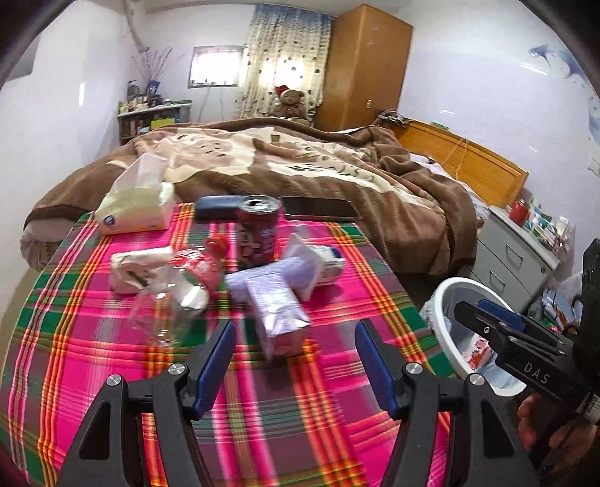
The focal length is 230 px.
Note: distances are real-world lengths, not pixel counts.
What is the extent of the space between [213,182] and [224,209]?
0.734ft

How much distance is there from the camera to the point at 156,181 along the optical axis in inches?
12.24

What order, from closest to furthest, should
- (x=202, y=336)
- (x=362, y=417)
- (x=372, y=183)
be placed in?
(x=362, y=417)
(x=202, y=336)
(x=372, y=183)

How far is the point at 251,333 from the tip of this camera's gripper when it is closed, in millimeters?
109

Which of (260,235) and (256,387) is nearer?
(256,387)

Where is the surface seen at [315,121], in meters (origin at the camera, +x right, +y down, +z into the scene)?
(0.204, -1.610, 2.248)

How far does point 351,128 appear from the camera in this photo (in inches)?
68.17

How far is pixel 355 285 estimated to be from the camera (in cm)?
30.1

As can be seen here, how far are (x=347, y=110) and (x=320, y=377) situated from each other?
2.066 meters

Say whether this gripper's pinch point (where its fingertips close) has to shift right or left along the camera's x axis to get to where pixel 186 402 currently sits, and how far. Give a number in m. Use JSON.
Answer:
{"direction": "left", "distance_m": 0.036}

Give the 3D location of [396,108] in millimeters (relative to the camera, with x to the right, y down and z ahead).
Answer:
(934, -1466, 1670)

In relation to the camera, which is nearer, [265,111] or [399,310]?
[399,310]

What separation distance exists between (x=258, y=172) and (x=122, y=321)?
1.696 feet

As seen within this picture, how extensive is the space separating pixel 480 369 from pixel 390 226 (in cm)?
51.0

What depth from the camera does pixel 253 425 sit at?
152mm

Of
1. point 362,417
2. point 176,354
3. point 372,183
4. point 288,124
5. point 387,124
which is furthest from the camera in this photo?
point 387,124

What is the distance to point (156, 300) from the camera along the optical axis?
0.554ft

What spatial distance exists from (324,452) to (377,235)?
0.616m

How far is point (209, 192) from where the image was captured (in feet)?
1.709

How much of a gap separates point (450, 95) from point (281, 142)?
53.11 inches

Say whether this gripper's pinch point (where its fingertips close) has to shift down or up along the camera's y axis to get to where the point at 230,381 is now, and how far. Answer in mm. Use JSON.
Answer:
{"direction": "down", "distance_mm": 70}

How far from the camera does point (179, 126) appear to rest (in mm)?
1290

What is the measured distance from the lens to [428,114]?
134.5cm

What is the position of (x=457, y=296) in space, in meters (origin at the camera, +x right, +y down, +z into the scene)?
(0.297, 0.061, 0.351)

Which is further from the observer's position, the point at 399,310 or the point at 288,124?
the point at 288,124

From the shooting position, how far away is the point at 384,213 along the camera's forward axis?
69.3cm

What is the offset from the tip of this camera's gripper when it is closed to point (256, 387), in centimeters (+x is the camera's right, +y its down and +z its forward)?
(-3.5, 7.4, 4.9)
